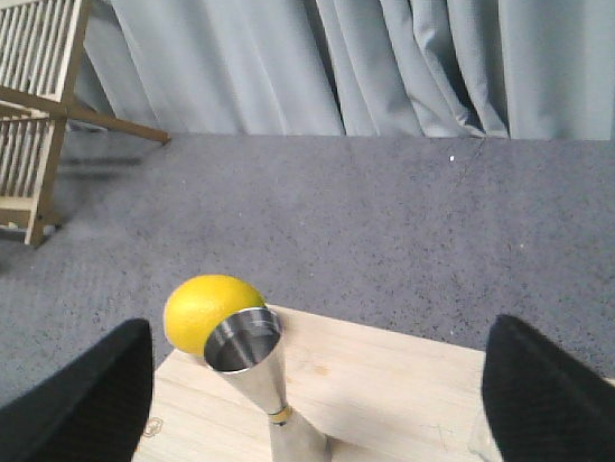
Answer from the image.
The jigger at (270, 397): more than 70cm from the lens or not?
no
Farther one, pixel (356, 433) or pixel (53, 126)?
pixel (53, 126)
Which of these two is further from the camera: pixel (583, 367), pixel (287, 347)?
pixel (287, 347)
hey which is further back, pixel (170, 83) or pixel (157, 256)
pixel (170, 83)
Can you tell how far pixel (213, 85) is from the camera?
85.3cm
